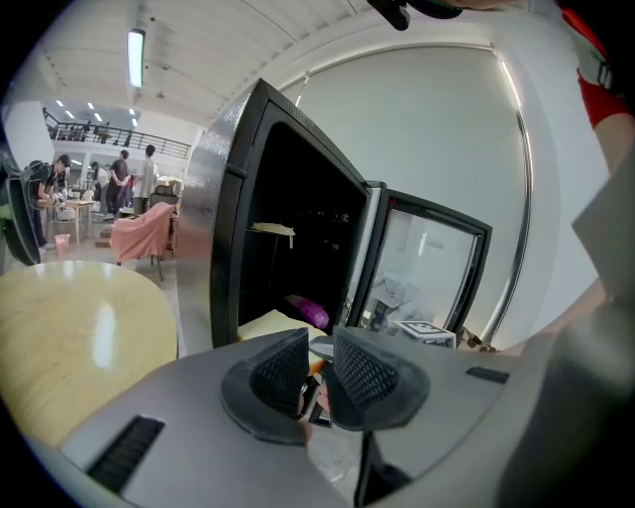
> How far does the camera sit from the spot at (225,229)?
13.2 centimetres
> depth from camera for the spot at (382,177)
76.6 centimetres
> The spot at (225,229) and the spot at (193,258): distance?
4.4 centimetres
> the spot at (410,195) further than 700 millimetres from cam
nope
